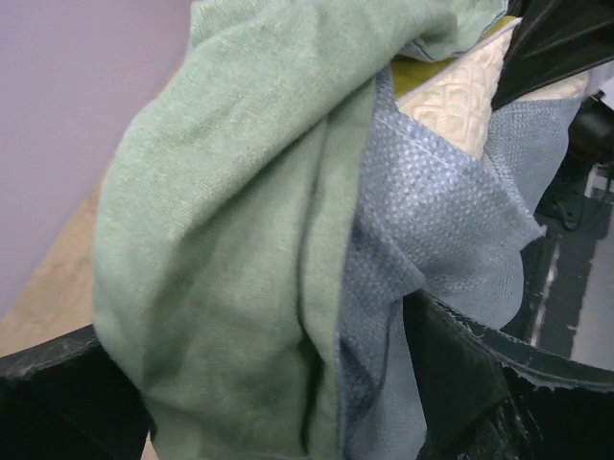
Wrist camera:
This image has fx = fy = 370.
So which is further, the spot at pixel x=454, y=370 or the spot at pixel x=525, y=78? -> the spot at pixel x=525, y=78
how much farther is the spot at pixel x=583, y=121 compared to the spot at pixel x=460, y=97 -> roughly 32.7cm
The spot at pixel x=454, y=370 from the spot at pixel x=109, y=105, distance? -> roughly 79.0cm
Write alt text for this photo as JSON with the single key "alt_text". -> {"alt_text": "Close-up of folded green and grey-blue cloths, with black gripper fingers at the bottom corners."}
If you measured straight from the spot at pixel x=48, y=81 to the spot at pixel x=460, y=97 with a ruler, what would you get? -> roughly 67.2cm
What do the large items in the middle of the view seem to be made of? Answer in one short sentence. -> They seem to be made of soft woven fabric.
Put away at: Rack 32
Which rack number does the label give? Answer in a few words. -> Rack 32
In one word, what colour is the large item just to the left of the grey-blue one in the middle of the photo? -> Green
